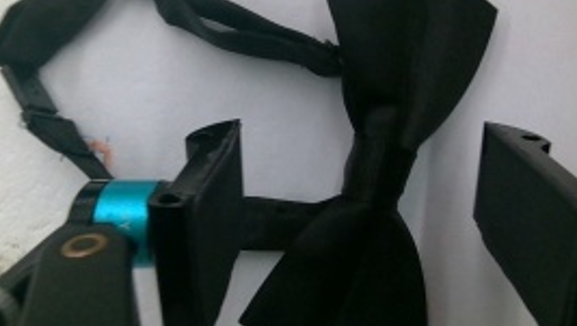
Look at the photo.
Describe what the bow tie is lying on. The bow tie is lying on a white surface.
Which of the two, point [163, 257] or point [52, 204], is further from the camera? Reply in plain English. Between point [163, 257] and point [52, 204], the more distant from the lens is point [52, 204].
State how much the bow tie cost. I can't tell the bow tie's price from this photo.
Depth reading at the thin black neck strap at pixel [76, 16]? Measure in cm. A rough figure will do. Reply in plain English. The thin black neck strap at pixel [76, 16] lies at roughly 14 centimeters from the camera.
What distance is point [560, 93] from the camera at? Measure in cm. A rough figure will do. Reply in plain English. From the viewpoint of this photo, point [560, 93] is 12 centimeters away.
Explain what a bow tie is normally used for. A bow tie is normally worn around the neck as a formal clothing accessory.
